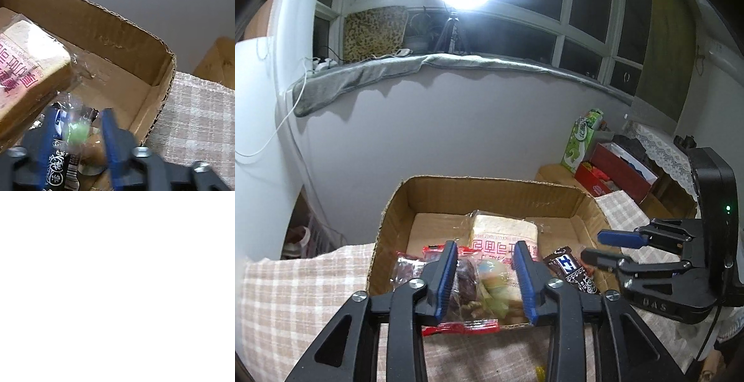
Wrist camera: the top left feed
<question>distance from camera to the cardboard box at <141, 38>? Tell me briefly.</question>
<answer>18.1cm.</answer>
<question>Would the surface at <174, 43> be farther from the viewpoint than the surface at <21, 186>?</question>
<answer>Yes.</answer>
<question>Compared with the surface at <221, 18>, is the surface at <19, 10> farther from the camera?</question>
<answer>No.</answer>
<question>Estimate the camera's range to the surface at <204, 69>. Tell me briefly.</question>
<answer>The depth is 76.6cm.</answer>
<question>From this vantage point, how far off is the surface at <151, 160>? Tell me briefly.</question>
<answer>It's roughly 8.3cm from the lens.</answer>
